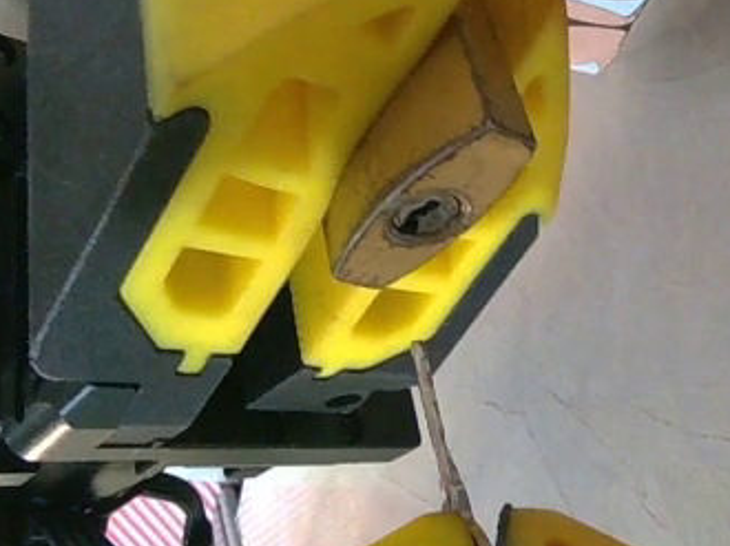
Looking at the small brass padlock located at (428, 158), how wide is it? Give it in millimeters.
Approx. 17 mm.
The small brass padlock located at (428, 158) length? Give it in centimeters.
Approx. 3.2 cm.
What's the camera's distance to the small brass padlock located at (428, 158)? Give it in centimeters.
Approx. 9.3 cm.
